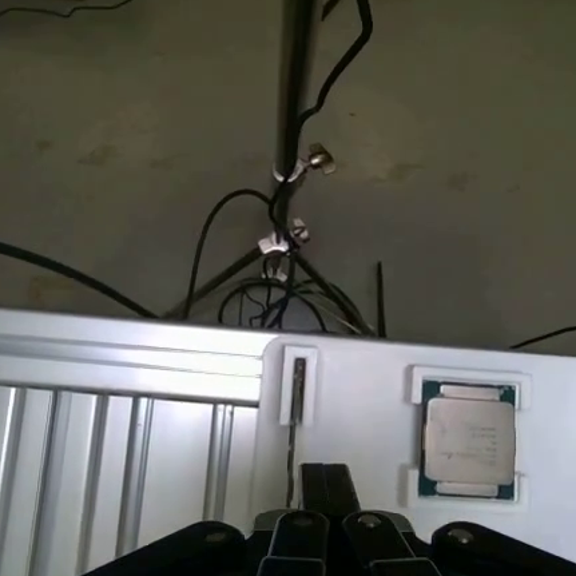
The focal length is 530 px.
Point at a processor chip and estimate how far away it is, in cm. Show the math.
Position in the image: (469, 418)
Opposite edges: (466, 495), (470, 385)
Apparent size = √((470 - 466)² + (495 - 385)²) = 110 px
Physical size ≈ 5.0 cm
Depth = focal length · physical size / apparent size = 530 · 5.0 / 110 = 24.1 cm
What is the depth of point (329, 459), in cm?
25.1
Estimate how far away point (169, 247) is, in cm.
114.2
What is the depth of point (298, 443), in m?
0.252
